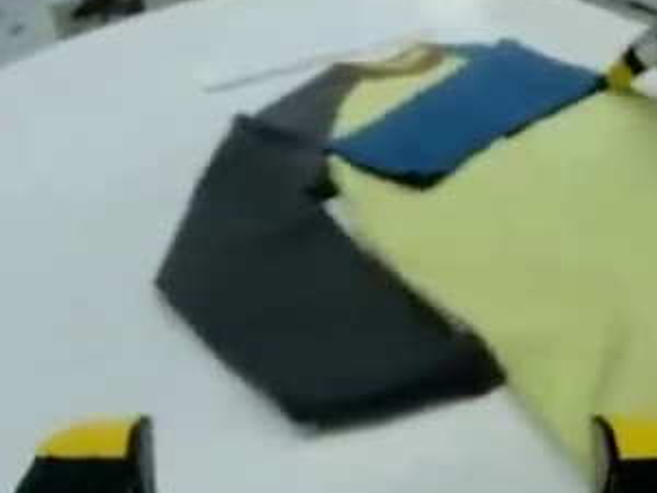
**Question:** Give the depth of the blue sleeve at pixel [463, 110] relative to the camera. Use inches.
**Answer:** Its depth is about 14.3 inches.

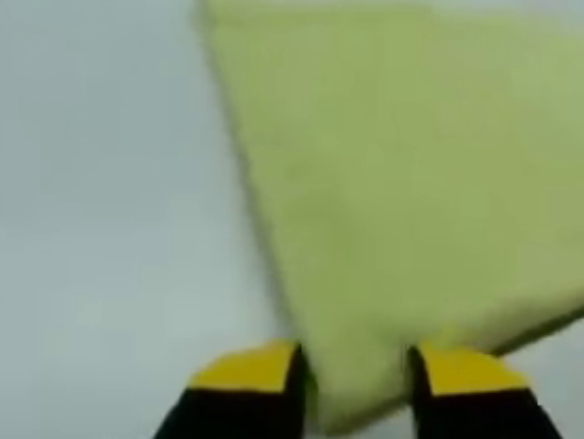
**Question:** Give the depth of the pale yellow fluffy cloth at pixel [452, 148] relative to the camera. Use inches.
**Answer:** Its depth is about 7.4 inches.

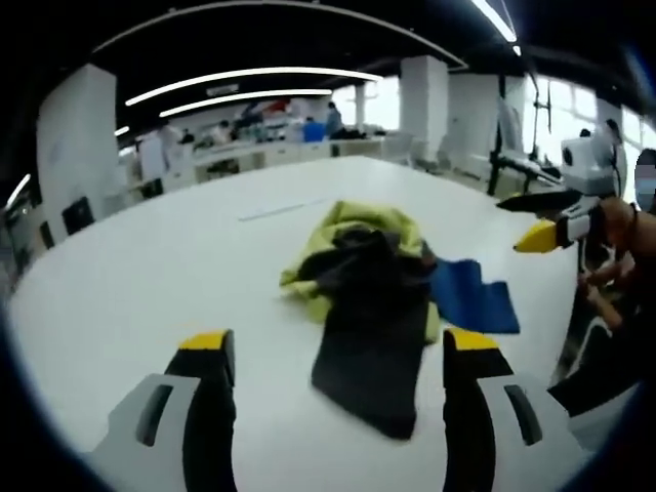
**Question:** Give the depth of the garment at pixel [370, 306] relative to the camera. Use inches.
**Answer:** Its depth is about 8.2 inches.

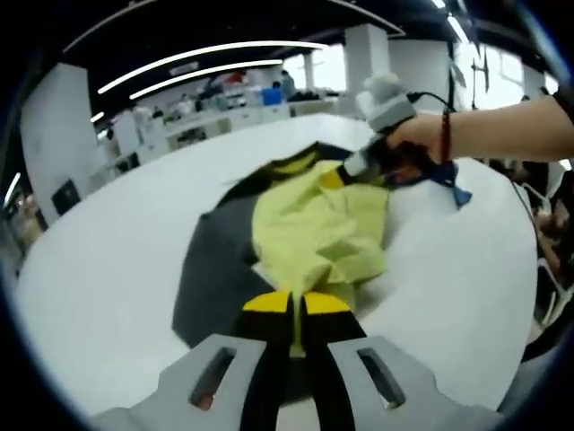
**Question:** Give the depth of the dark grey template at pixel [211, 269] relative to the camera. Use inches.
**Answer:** Its depth is about 7.4 inches.

